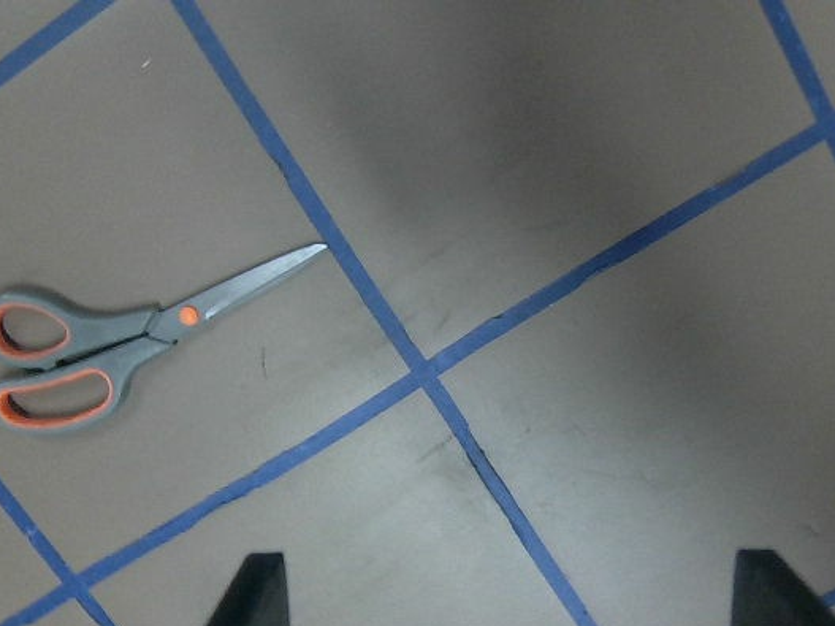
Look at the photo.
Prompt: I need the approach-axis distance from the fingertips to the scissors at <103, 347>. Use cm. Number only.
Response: 23.5

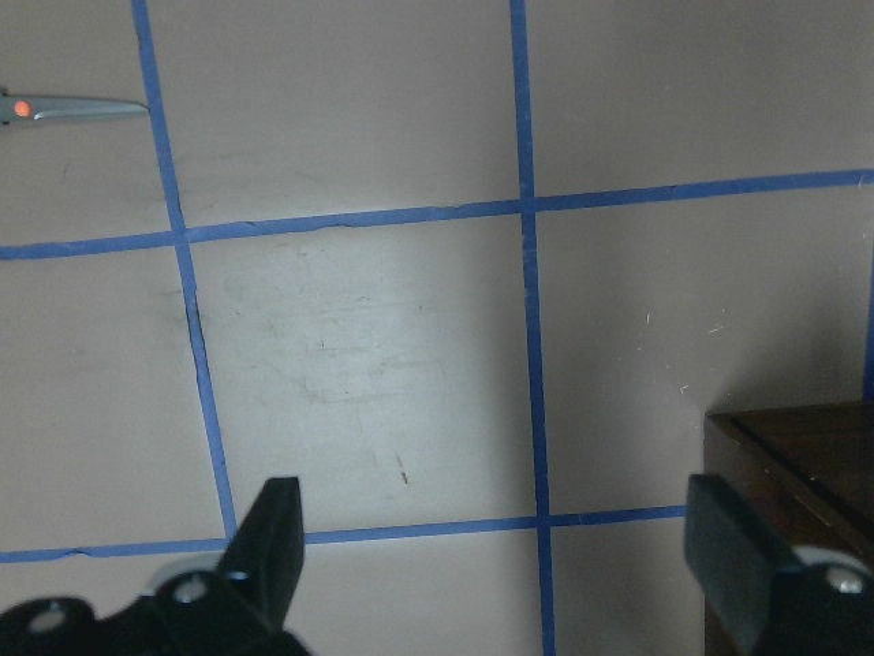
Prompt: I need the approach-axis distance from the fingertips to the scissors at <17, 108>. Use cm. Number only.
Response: 28.0

